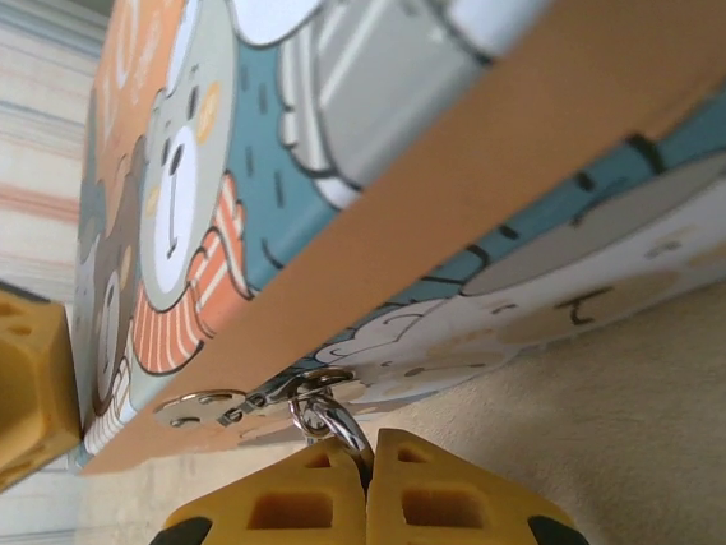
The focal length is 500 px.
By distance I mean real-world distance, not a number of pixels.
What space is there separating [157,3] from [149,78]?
0.054 ft

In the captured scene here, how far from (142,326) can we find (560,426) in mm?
77

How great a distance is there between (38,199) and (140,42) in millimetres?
663

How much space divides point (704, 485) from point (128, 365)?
91mm

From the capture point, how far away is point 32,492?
2.017 ft

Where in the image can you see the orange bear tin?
(472, 230)

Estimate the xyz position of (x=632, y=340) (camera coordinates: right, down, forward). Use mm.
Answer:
(47, 12, 87)

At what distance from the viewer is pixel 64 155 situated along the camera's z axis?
26.34 inches

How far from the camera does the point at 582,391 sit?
0.09 m

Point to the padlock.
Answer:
(331, 420)

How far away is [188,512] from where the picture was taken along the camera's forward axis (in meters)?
0.07

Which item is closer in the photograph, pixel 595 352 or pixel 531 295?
pixel 531 295

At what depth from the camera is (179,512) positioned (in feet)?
0.22

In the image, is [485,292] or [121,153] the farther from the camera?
[121,153]

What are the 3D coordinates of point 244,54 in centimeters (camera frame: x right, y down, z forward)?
(-1.3, -2.4, 5.6)

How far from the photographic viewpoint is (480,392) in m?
0.11

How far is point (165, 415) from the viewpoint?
8.1cm

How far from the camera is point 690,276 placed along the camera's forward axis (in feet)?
0.24

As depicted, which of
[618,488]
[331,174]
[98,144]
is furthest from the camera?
[98,144]
